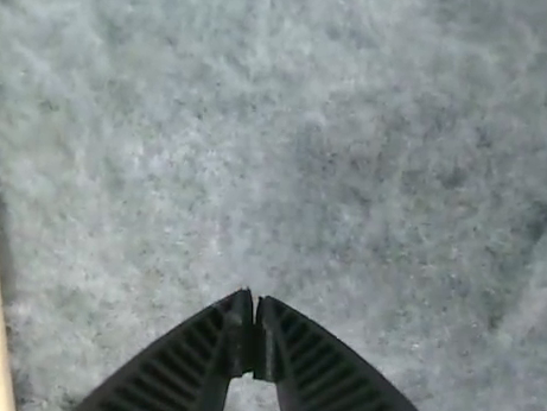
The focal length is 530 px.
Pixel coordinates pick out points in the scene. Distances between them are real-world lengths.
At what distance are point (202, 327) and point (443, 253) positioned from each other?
6.3cm

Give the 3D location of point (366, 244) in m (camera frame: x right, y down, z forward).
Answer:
(0.024, 0.010, 0.135)

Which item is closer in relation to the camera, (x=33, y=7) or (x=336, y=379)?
(x=336, y=379)

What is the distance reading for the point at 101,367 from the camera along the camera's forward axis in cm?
14.7

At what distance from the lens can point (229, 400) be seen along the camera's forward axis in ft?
0.467

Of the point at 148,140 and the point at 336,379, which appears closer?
the point at 336,379

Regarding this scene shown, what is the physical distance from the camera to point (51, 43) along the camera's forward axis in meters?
0.143

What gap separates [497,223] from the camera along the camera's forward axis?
130mm

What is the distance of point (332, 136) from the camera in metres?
0.135

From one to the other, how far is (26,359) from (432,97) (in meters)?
0.129

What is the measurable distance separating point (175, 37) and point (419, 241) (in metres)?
0.081

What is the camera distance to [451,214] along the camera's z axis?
132 mm

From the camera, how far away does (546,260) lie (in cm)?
12.8

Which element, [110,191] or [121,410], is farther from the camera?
[110,191]

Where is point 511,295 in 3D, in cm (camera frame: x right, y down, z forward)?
(5.9, 2.2, 13.0)

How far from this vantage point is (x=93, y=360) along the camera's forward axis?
0.148 meters

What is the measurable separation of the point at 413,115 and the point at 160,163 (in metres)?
0.066

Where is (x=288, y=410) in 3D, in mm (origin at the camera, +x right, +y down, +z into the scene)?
(3, 36, 94)

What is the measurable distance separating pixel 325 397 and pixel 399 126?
7.0cm

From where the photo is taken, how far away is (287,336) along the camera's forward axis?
0.364ft

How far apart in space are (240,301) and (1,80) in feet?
0.288
